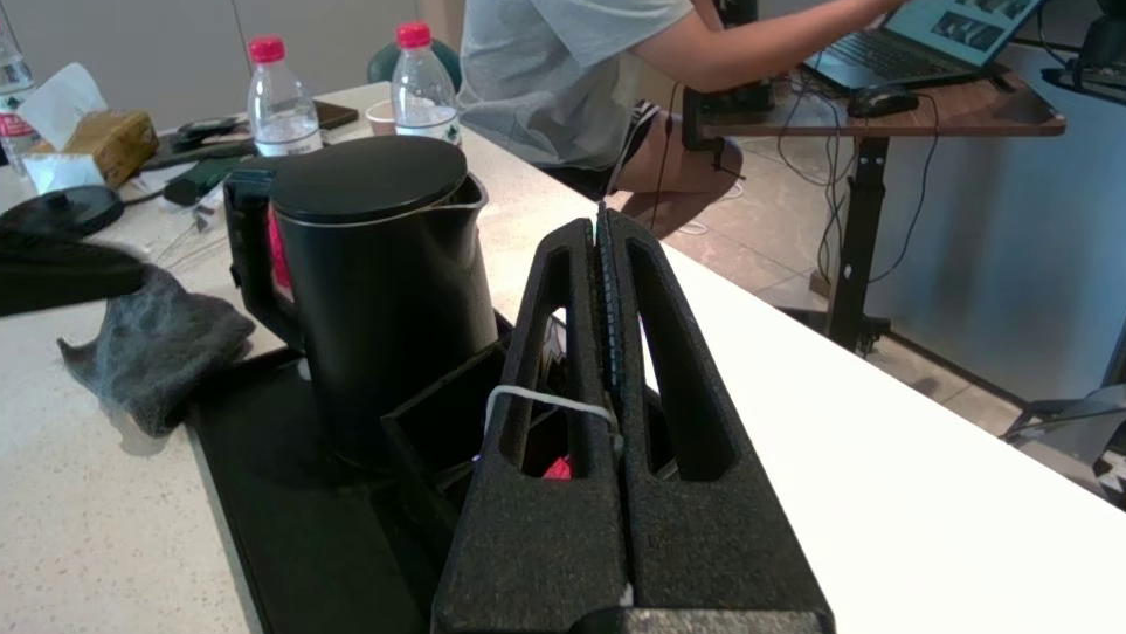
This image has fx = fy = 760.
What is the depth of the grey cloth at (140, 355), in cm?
60.7
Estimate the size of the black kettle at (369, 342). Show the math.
True span ≈ 20.8 cm
Edges: (350, 141), (381, 464)
Span in the image = √((381 − 350)² + (464 − 141)²) = 324 px
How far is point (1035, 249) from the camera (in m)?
1.48
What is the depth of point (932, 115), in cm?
109.5
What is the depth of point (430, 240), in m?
0.43
